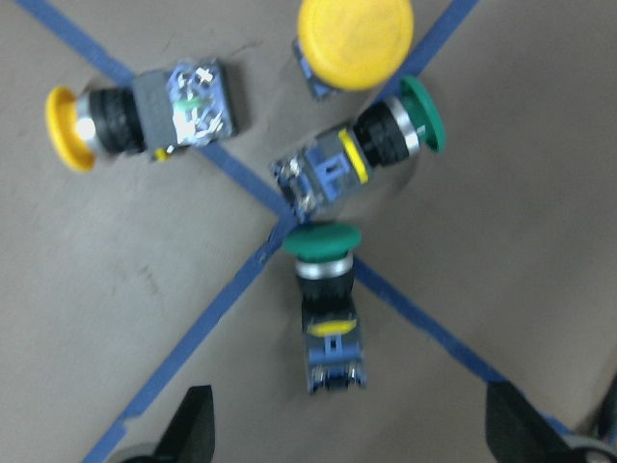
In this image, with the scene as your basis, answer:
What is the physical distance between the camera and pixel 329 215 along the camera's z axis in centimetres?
24.2

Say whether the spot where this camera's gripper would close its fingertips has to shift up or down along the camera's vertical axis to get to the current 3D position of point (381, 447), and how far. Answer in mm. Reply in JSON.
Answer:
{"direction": "down", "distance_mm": 75}

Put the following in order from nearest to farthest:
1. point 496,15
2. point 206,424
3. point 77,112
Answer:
point 206,424
point 77,112
point 496,15

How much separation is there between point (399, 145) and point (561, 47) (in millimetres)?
102

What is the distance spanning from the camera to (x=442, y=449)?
27.7 cm

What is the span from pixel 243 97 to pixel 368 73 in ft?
0.311

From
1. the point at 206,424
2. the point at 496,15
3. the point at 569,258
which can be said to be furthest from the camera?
the point at 569,258

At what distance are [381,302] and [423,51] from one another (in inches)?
5.29

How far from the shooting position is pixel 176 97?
198 millimetres

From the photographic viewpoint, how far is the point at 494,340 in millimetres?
260

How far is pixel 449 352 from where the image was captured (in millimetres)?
262

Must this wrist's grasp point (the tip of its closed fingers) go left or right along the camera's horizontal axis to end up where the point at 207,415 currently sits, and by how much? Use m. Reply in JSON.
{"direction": "left", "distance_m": 0.045}

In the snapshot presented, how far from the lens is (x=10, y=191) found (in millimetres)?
233

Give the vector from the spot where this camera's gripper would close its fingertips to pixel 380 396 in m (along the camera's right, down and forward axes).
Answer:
(0.029, 0.041, 0.108)

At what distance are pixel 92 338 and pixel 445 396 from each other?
0.209 metres

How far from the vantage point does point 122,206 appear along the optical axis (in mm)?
236

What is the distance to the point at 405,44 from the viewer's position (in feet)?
0.490

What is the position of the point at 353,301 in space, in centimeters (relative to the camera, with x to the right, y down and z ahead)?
(2.4, 3.9, 25.3)

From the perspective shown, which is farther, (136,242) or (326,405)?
(326,405)

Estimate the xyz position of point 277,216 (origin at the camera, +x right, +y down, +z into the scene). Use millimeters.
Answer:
(-18, -9, 241)

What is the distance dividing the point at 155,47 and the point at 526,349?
0.859 feet

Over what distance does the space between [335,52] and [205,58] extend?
0.099 meters

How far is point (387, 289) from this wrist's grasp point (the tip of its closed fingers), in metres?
0.099

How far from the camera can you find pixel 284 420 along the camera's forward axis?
26.9cm

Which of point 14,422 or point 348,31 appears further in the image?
point 14,422

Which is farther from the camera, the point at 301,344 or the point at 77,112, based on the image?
the point at 301,344

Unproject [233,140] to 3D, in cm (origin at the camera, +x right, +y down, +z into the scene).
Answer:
(-4.0, -4.8, 23.1)
